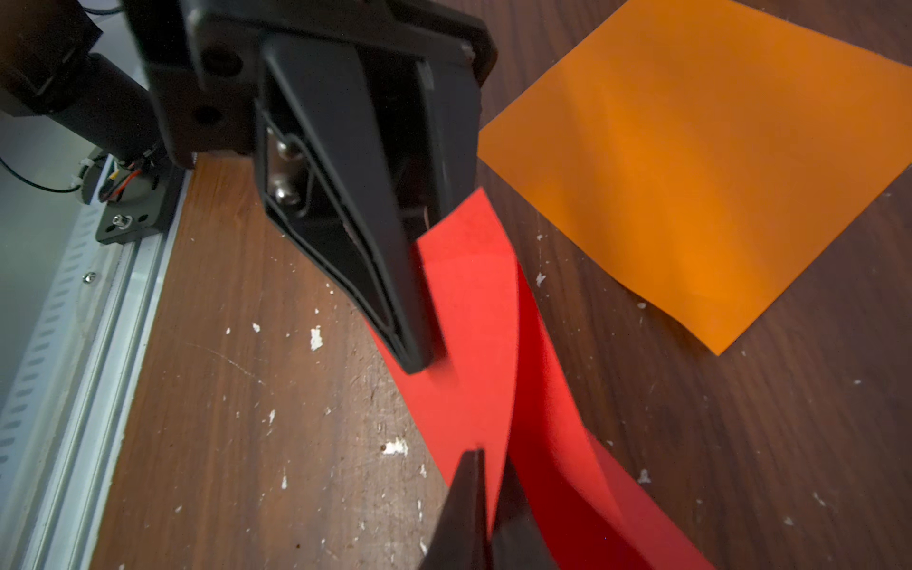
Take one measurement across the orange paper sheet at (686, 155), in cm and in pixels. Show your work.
Physical span ≈ 19.4 cm
Endpoints: (589, 254), (811, 31)
Span in pixels = √((811 − 589)² + (254 − 31)²) = 315 px
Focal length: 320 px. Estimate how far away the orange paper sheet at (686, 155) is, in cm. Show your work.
Depth = focal length × physical span / span in pixels = 320 × 19.4 / 315 = 19.7 cm
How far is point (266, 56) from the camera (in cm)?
7.3
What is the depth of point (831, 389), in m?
0.14
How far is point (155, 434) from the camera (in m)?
0.21
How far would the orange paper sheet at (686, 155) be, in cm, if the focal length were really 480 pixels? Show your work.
Depth = focal length × physical span / span in pixels = 480 × 19.4 / 315 = 29.6 cm
